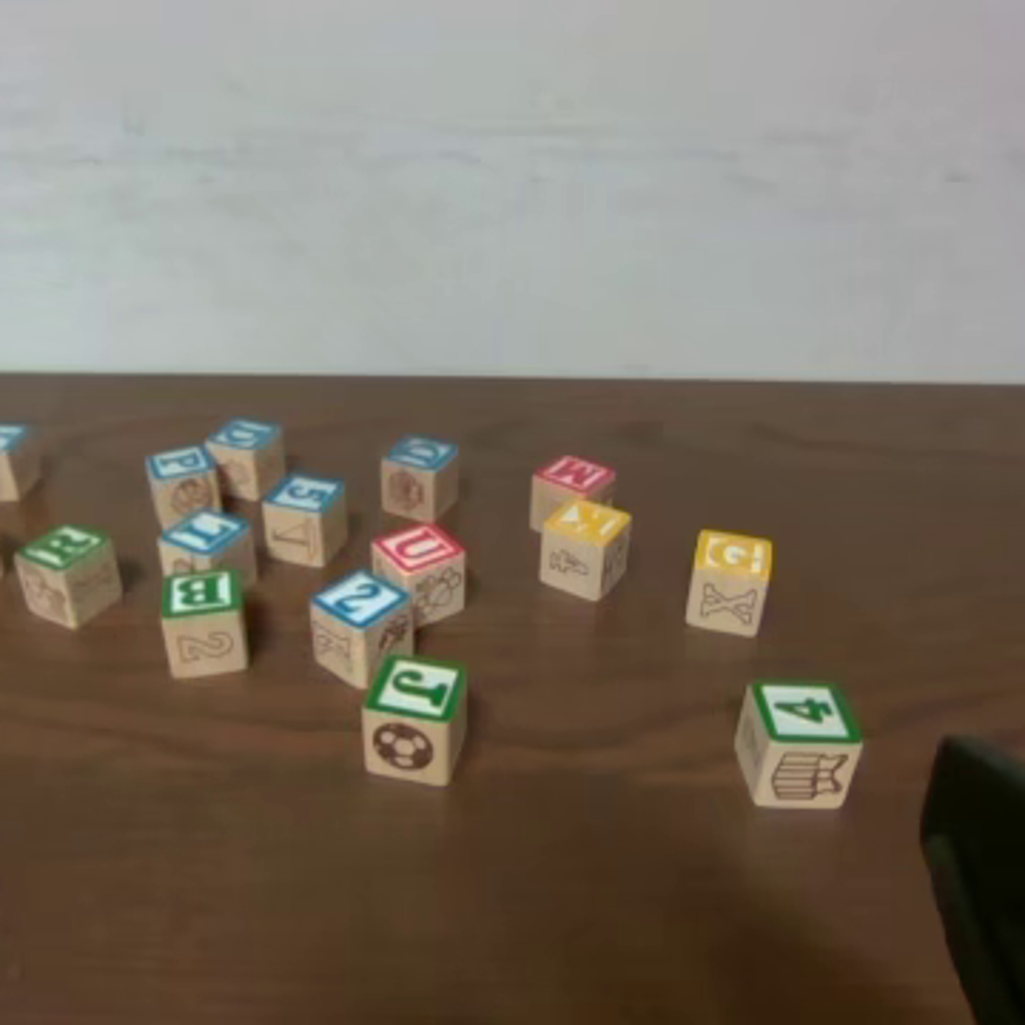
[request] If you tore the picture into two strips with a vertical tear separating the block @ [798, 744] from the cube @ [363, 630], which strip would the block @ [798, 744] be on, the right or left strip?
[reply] right
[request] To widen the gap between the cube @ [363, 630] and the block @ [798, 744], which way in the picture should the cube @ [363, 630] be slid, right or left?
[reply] left
